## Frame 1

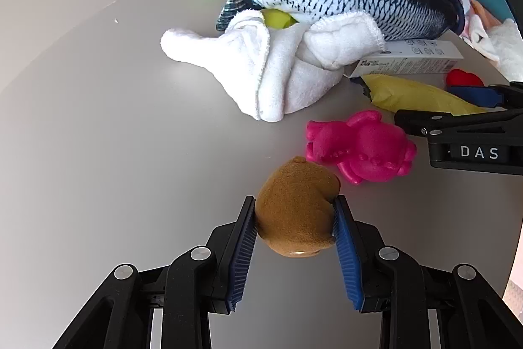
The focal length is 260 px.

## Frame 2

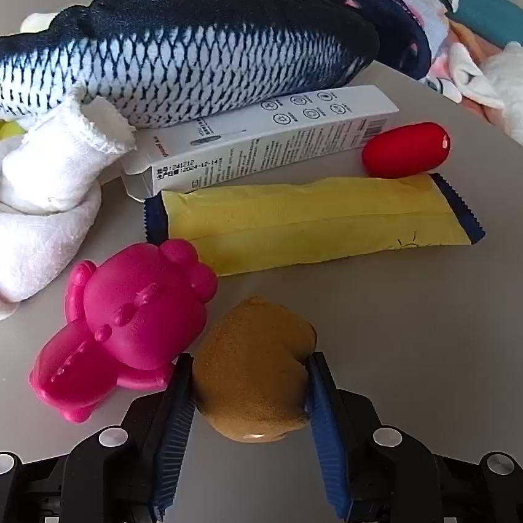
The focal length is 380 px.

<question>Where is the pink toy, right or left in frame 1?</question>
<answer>right</answer>
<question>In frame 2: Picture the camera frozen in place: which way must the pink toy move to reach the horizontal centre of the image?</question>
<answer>right</answer>
